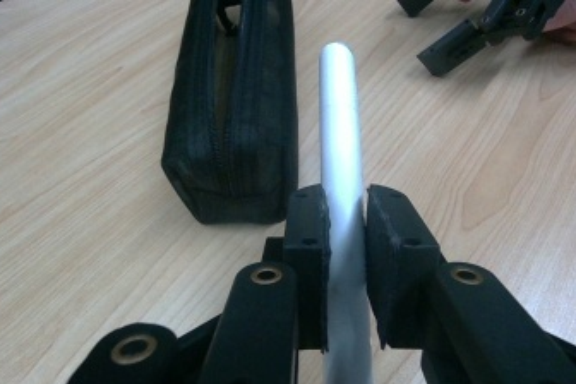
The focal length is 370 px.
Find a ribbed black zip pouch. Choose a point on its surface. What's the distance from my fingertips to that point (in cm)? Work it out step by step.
Where the fingertips would meet: at (342, 230), depth ≈ 11.4 cm
Ribbed black zip pouch: at (230, 141), depth ≈ 16.2 cm
Forward = object depth - fingertip depth = 16.2 - 11.4 = 4.8 cm
Right of the fingertips ≈ -4.4 cm
Down from the fingertips ≈ -3.6 cm
Straight-line distance = √(forward² + right² + down²) = √(4.8² + (-4.4)² + (-3.6)²) = 7.4 cm
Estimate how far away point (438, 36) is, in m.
0.303
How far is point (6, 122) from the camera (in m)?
0.267
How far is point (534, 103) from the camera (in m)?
0.256
